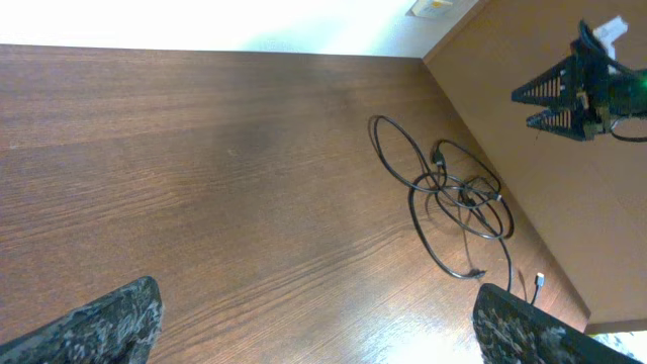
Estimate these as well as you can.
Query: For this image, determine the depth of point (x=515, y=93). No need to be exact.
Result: 45 centimetres
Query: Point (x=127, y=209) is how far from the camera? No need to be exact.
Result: 37 centimetres
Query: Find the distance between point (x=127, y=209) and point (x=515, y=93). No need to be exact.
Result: 52 centimetres
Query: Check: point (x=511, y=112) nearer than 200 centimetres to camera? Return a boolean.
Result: True
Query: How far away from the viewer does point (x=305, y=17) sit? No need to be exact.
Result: 59 centimetres
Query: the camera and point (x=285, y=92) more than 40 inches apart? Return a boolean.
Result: False
